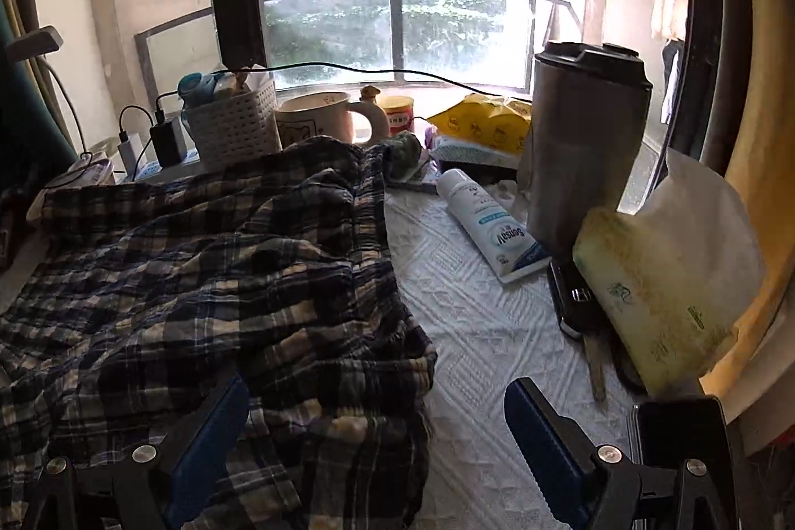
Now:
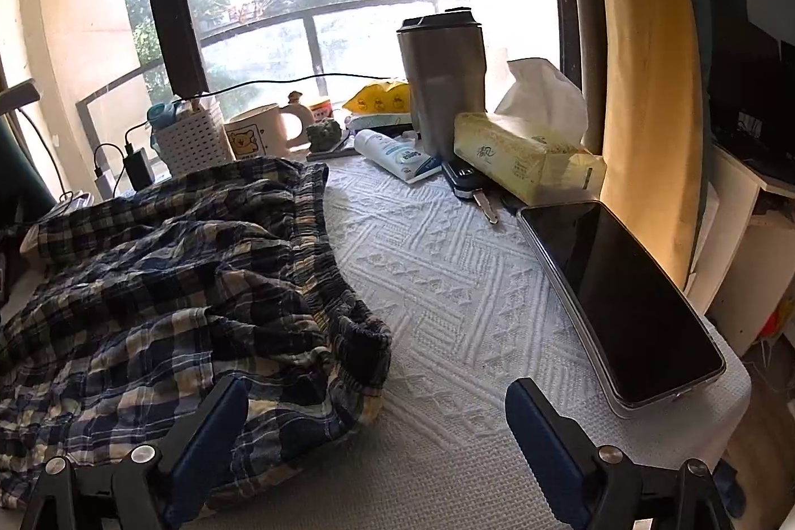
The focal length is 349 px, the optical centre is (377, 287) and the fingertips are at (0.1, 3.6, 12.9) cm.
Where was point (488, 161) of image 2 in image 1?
[620, 308]
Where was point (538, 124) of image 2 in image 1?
[692, 272]
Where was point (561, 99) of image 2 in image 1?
[733, 255]
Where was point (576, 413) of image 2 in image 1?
out of view
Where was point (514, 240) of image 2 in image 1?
[614, 432]
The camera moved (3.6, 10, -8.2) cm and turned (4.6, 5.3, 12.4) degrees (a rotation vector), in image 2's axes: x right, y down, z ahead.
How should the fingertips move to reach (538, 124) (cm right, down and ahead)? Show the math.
Same point in image 1: (692, 272)
Lens distortion: too large to triangulate
Depth by eye ≈ 24.3 cm
Right of the camera ≈ 13.3 cm
Down from the camera ≈ -13.5 cm
From the fingertips = (right, down, depth) - fingertips = (13.3, -13.5, 24.3) - (0.1, 3.6, 12.9) = (13.2, -17.1, 11.4) cm
Is that point where the fingertips would close? no
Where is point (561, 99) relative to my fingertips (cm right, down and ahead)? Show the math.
Same point in image 1: (733, 255)
Lens distortion: too large to triangulate
Depth by eye ≈ 21.8 cm
Right of the camera ≈ 14.6 cm
Down from the camera ≈ -14.9 cm
From the fingertips = (right, down, depth) - fingertips = (14.6, -14.9, 21.8) - (0.1, 3.6, 12.9) = (14.5, -18.5, 8.9) cm
Is that point where the fingertips would close? no
